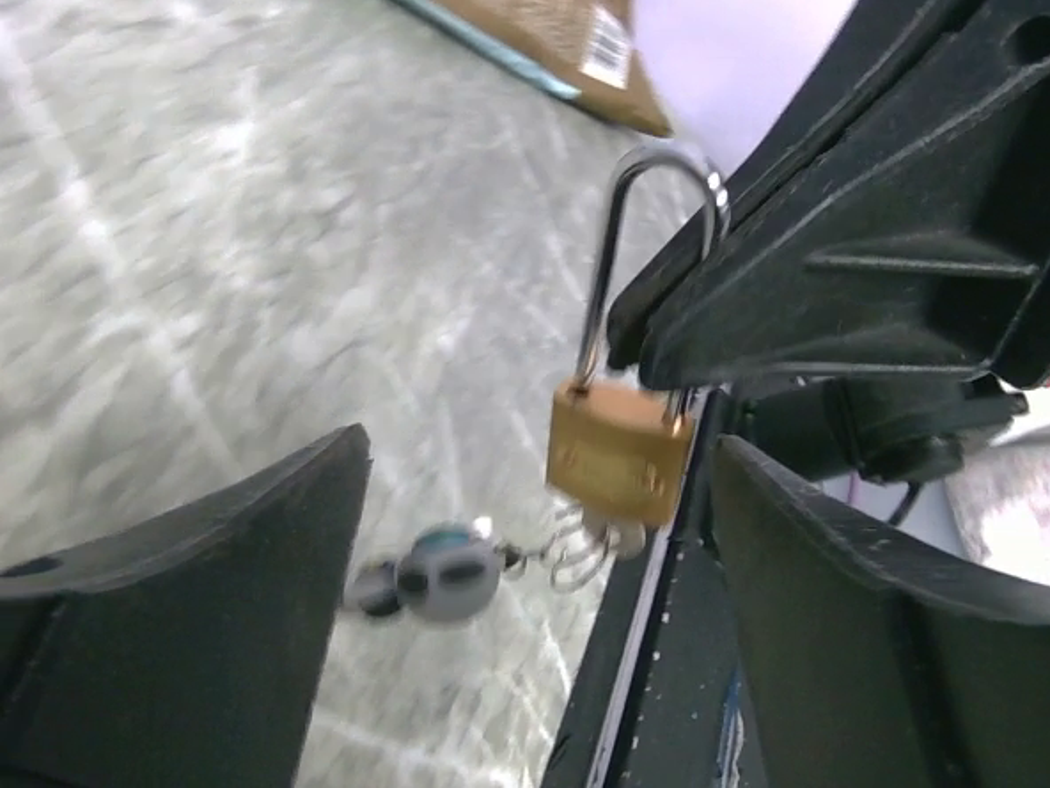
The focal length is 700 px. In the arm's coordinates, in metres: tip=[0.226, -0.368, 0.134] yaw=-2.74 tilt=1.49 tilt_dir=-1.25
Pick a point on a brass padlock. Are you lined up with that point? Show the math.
Brass padlock: at (618, 451)
Where the gripper would land if lowered vertically: (537, 449)
Gap right in the image ~ 0.009 m
Gap up in the image ~ -0.003 m
Image right, in the arm's axes = (cos(yaw), sin(yaw)) = (cos(-2.74), sin(-2.74)) = (-0.920, -0.391)
Image up, in the arm's axes = (-sin(yaw), cos(yaw)) = (0.391, -0.920)
Move = gap right * image right + gap up * image up = 0.009 * (-0.920, -0.391) + (-0.003) * (0.391, -0.920) = (-0.009, -0.001) m
New position = tip + move = (0.226, -0.368) + (-0.009, -0.001) = (0.217, -0.369) m
Length of the move = sqrt((-0.009)**2 + (-0.001)**2) = 0.009 m
Lined up (within 0.02 m)? 0.009 < 0.02, so yes
